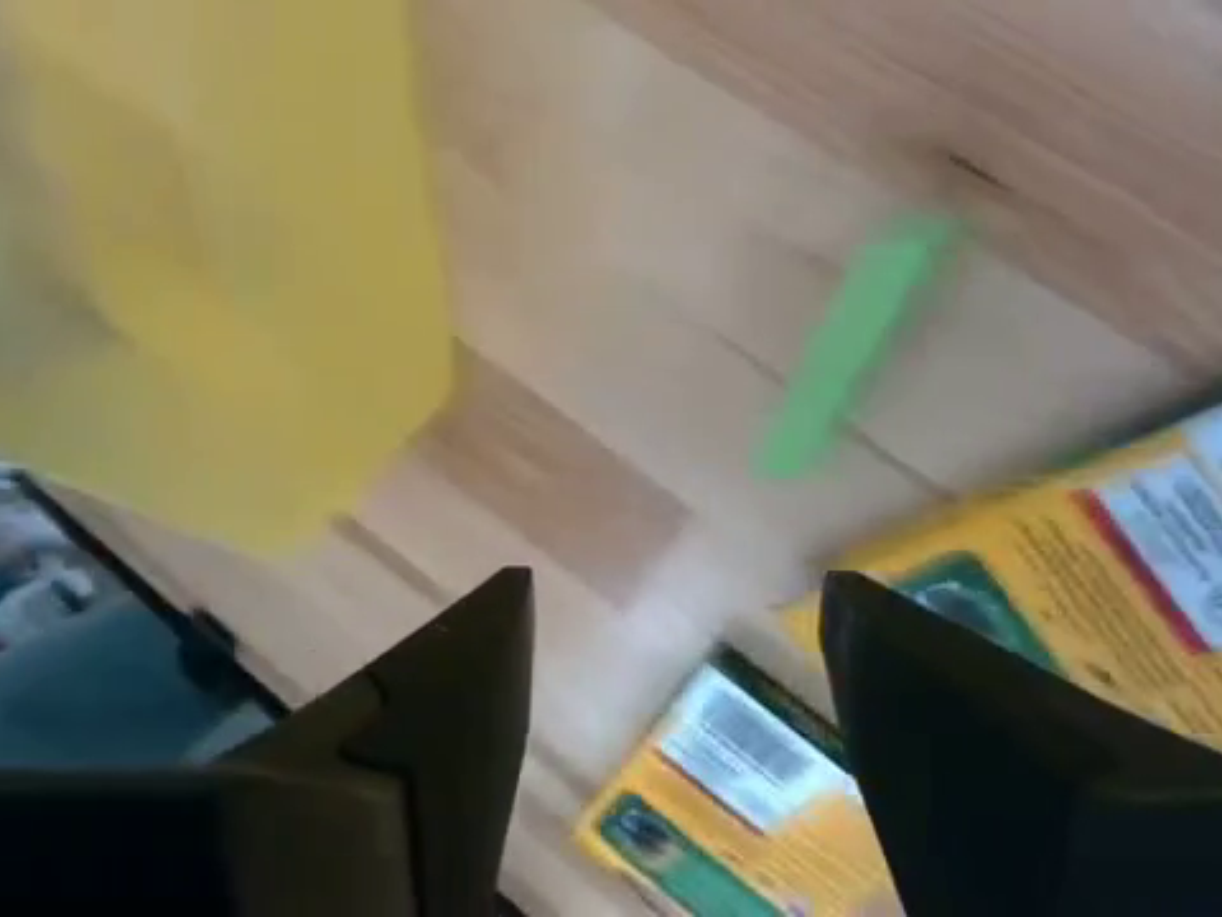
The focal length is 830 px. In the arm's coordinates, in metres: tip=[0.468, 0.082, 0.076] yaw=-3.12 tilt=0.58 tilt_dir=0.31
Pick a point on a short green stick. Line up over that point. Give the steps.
Short green stick: at (856, 345)
Going straight down, the gripper lands at: (865, 385)
Gap right in the picture ≈ -0.003 m
Gap up in the picture ≈ 0.008 m
Picture right, in the arm's axes = (cos(yaw), sin(yaw)) = (cos(-3.12), sin(-3.12)) = (-1.000, -0.022)
Picture up, in the arm's axes = (-sin(yaw), cos(yaw)) = (0.022, -1.000)
Move = gap right × picture right + gap up × picture up = -0.003 × (-1.000, -0.022) + 0.008 × (0.022, -1.000) = (0.003, -0.008) m
Goal = tip + move = (0.468, 0.082) + (0.003, -0.008) = (0.471, 0.074) m
Distance to move = √(0.003² + (-0.008)²) = 0.009 m
Lined up already (within 0.02 m)? 0.009 < 0.02, so yes
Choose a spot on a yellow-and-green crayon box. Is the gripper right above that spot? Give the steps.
Yellow-and-green crayon box: at (1162, 587)
Going straight down, the gripper lands at: (865, 385)
Gap right in the picture ≈ 0.060 m
Gap up in the picture ≈ -0.022 m
Picture right, in the arm's axes = (cos(yaw), sin(yaw)) = (cos(-3.12), sin(-3.12)) = (-1.000, -0.022)
Picture up, in the arm's axes = (-sin(yaw), cos(yaw)) = (0.022, -1.000)
Move = gap right × picture right + gap up × picture up = 0.060 × (-1.000, -0.022) + (-0.022) × (0.022, -1.000) = (-0.060, 0.021) m
Goal = tip + move = (0.468, 0.082) + (-0.060, 0.021) = (0.408, 0.103) m
Distance to move = √((-0.060)² + 0.021²) = 0.064 m
Lined up (within 0.02 m)? 0.064 ≥ 0.02, so no
